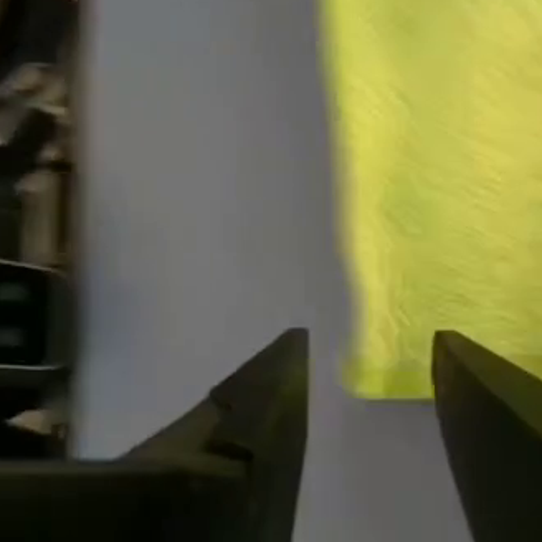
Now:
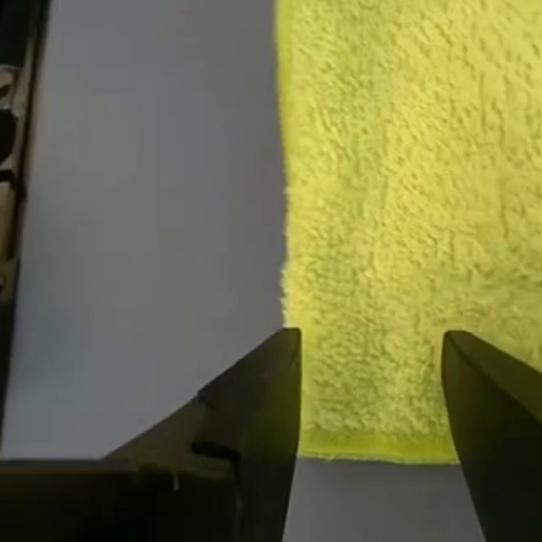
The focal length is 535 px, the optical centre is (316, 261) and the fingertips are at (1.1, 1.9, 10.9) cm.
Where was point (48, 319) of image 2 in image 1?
[114, 294]
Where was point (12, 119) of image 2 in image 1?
[46, 116]
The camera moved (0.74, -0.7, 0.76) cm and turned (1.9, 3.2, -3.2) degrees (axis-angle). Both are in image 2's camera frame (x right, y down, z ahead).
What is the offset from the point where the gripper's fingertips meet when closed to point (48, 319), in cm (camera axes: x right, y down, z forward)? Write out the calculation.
Match in image 1: (114, 294)
Lens distortion: small
With the camera's turn undone = (114, 294) rotated by (-1.9, -3.2, 3.2) degrees = (77, 300)
Disparity in x = 77 - 48 = 29 px
Pixels from centre = 77 - 316 = -239 px
Depth = (focal length * move right - pixels from centre * move ahead) / disparity = (535 * 0.74 - (-239) * 0.76) / 29 = (395.9 - (-181.64)) / 29 = 577.54 / 29 = 19.9 cm
Right of the camera = (x - centre x) * depth / focal length = (48 - 316) * 19.9 / 535 = -10.0 cm
Down from the camera = (y - centre y) * depth / focal length = (319 - 261) * 19.9 / 535 = 2.2 cm
From the fingertips = (right, down, depth) - fingertips = (-10.0, 2.2, 19.9) - (1.1, 1.9, 10.9) = (-11.1, 0.3, 9.0) cm
Would closing now pinch that exact spot? no
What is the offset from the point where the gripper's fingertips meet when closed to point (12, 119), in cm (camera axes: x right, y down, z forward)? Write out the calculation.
Match in image 1: (46, 116)
Lens distortion: too large to triangulate
Depth by eye: about 26.6 cm
Right of the camera: about -15.3 cm
Down from the camera: about -7.1 cm
From the fingertips = (right, down, depth) - fingertips = (-15.3, -7.1, 26.6) - (1.1, 1.9, 10.9) = (-16.4, -9.0, 15.7) cm
Would closing now pinch that exact spot? no
